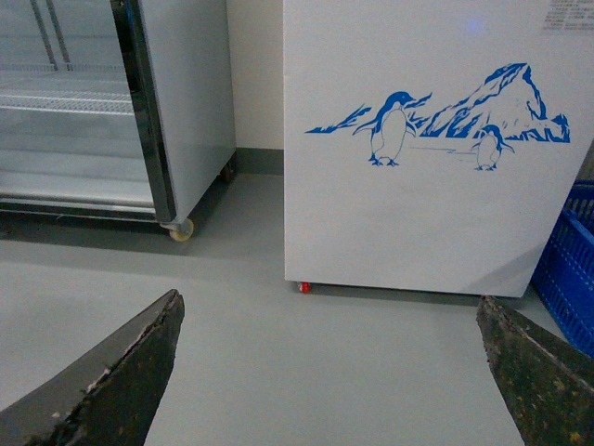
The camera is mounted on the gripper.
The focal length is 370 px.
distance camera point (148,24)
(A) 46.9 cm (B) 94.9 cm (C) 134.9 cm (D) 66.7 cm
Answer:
D
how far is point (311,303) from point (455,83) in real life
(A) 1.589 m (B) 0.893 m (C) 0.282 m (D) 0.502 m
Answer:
D
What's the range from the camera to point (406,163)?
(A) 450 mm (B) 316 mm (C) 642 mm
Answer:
C
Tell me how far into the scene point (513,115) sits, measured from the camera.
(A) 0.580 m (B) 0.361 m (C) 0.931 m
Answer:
A
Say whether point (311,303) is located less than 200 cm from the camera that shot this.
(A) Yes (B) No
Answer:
A
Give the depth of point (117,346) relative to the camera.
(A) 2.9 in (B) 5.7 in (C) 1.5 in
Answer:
A
